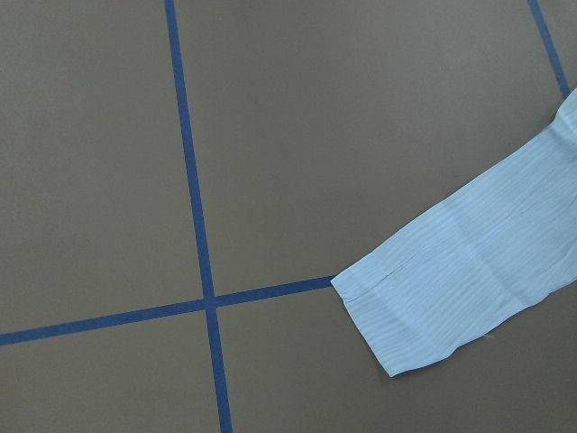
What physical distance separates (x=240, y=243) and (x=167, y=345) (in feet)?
0.371

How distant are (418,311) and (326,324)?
0.281ft

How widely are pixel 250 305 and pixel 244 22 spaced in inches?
11.83

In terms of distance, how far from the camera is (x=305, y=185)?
414mm

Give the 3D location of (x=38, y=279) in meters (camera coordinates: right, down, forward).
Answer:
(-0.232, 0.056, 0.388)

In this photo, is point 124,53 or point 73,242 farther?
point 124,53

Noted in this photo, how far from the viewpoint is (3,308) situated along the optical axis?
0.381 metres

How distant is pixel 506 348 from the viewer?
38.4 cm

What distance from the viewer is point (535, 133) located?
0.433m

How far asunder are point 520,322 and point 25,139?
51.1cm

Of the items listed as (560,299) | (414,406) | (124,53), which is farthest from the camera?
(124,53)

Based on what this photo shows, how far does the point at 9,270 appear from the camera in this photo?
0.389 metres

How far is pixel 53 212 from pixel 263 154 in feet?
0.688

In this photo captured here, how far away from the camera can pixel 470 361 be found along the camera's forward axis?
381mm

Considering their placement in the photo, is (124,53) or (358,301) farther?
(124,53)

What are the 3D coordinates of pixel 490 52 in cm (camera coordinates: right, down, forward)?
(21.8, -18.0, 45.3)

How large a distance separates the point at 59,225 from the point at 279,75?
0.265 meters

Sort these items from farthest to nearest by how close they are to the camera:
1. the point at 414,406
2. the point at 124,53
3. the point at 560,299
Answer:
1. the point at 124,53
2. the point at 560,299
3. the point at 414,406

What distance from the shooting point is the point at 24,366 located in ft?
1.216

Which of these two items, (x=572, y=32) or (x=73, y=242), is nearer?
(x=73, y=242)

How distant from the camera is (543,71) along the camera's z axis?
1.473ft

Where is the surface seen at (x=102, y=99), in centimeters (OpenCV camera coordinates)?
(-19.1, -12.2, 42.9)

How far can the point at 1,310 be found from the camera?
0.381 m
